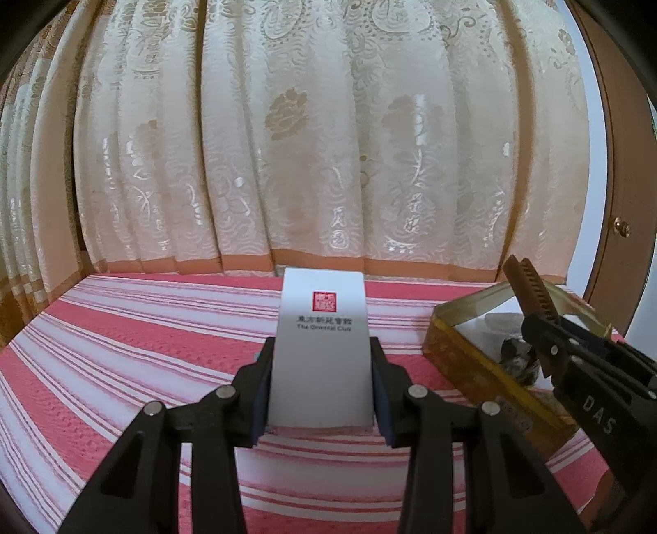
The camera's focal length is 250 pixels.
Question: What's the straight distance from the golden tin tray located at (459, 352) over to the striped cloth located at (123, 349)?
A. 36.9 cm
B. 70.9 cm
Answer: A

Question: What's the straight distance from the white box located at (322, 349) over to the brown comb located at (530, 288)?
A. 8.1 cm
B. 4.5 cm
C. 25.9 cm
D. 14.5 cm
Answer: D

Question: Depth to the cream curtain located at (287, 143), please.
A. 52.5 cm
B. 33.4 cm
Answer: B

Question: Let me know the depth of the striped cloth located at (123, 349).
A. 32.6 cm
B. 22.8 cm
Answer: B

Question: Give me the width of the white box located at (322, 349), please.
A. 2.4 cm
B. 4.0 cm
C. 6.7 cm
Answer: B

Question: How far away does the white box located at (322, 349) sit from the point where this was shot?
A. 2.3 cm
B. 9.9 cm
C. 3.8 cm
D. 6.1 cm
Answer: B

